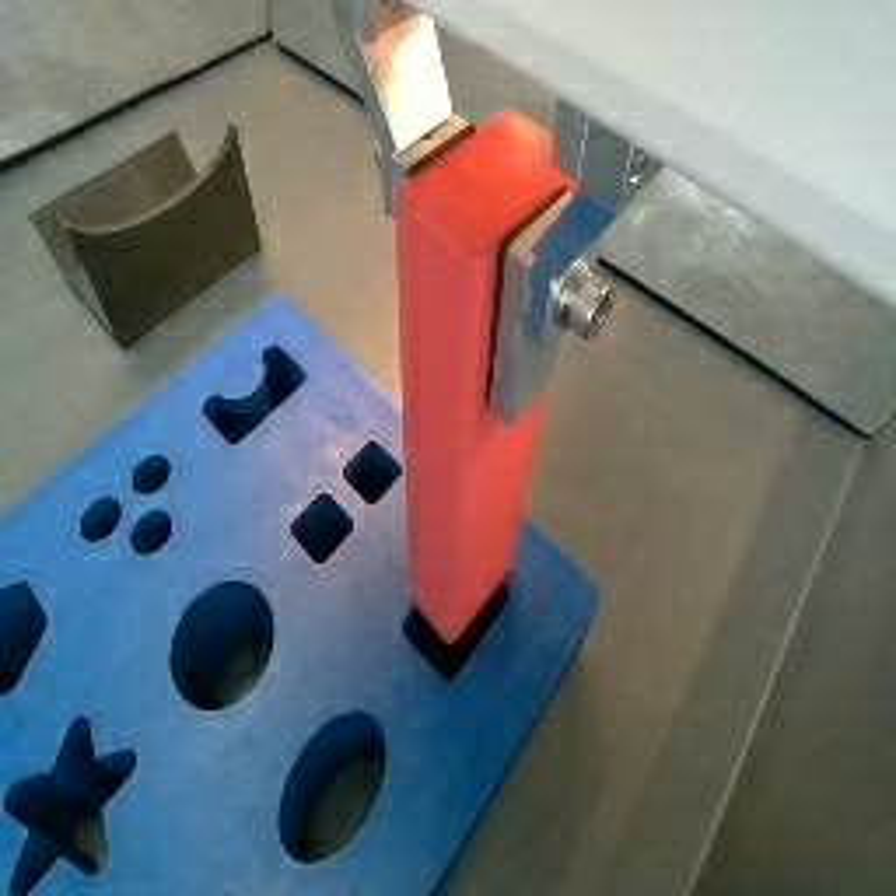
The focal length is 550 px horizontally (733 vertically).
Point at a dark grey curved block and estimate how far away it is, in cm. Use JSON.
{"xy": [145, 236], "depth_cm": 35.5}
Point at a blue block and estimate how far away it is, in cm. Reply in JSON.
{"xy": [204, 610], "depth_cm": 24.4}
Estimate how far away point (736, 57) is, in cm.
6.4
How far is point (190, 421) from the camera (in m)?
0.283
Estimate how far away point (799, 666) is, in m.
0.263
